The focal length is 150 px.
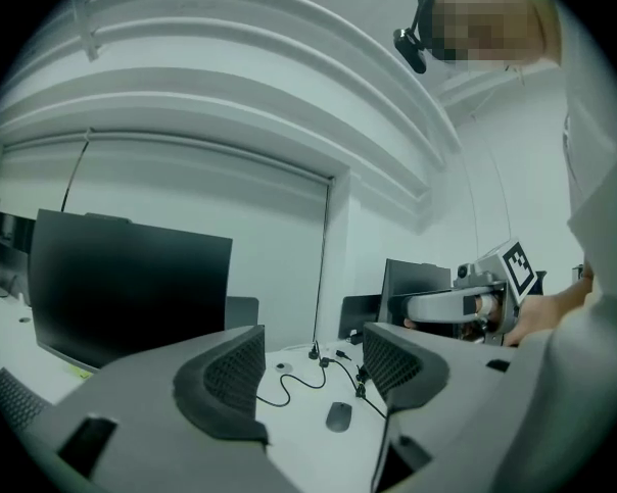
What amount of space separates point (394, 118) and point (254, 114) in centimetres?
75.5

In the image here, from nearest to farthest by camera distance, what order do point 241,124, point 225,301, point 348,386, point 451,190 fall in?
1. point 225,301
2. point 348,386
3. point 241,124
4. point 451,190

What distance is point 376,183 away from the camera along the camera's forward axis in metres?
1.049

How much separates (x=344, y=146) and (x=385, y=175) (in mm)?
413

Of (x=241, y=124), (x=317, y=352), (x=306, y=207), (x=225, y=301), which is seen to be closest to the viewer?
(x=225, y=301)

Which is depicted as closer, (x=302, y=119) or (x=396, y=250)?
(x=302, y=119)

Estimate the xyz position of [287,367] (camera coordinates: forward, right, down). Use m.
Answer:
(0.484, -0.082, 0.455)

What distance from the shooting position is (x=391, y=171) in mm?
1110

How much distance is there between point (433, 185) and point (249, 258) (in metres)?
1.768

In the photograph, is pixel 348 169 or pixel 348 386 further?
pixel 348 169

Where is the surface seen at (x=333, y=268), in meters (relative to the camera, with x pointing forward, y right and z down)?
(0.903, 0.149, 0.134)

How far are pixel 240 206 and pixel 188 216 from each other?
10.91 inches

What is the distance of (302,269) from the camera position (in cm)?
94.0

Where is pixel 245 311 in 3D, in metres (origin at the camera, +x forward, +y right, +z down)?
(0.529, -0.236, 0.244)

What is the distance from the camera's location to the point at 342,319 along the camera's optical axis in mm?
731

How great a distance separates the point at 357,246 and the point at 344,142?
70.4 centimetres

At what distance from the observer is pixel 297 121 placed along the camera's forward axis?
76.3 cm

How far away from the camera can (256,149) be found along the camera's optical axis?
0.806 metres

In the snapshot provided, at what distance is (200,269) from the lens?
24.6 cm

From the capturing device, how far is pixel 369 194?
3.302 feet

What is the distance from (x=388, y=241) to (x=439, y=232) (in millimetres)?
635

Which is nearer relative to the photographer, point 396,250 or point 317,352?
point 317,352

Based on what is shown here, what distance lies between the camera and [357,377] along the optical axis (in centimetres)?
42.7
